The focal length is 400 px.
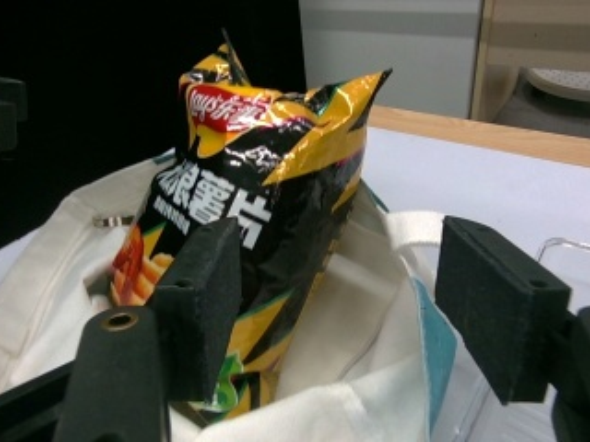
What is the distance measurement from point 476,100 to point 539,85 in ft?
1.623

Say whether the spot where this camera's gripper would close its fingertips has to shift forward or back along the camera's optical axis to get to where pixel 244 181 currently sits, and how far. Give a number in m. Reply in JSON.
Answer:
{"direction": "forward", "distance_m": 0.078}

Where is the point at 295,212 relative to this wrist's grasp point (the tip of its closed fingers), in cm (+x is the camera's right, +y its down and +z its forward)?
(-1.1, -1.0, 8.0)

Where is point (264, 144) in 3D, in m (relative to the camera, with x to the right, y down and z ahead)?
(-0.015, -0.037, 0.194)

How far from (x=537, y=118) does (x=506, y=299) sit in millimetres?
1845

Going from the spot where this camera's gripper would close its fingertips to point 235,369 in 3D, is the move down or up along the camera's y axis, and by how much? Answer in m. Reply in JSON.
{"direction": "down", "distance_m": 0.065}

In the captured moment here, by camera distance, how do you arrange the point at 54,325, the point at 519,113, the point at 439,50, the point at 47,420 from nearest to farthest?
1. the point at 47,420
2. the point at 54,325
3. the point at 439,50
4. the point at 519,113

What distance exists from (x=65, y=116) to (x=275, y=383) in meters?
1.214

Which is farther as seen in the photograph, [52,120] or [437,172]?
[52,120]

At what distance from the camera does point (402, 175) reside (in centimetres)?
39.2

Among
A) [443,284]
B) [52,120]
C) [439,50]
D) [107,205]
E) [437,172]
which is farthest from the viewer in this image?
[439,50]

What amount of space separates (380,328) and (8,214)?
49.90 inches

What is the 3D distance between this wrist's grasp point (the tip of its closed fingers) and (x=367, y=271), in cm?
17.2

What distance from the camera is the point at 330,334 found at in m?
0.253

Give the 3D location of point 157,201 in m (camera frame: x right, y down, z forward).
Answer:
(-0.073, -0.010, 0.214)

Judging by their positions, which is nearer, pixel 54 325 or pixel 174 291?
pixel 174 291

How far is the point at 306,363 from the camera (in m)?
0.240

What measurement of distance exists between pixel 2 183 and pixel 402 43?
134.4cm

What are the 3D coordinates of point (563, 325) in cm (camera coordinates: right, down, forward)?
(4.8, 1.9, 7.0)

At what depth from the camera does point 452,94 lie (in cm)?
142.9

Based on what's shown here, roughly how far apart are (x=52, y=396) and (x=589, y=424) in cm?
9.0

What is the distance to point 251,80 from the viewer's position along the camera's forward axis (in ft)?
5.060

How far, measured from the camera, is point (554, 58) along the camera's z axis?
1200mm

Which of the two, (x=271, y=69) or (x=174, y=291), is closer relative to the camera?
(x=174, y=291)

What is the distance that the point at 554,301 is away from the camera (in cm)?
6.9

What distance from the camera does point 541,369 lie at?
73 mm

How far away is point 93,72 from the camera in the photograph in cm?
118.5
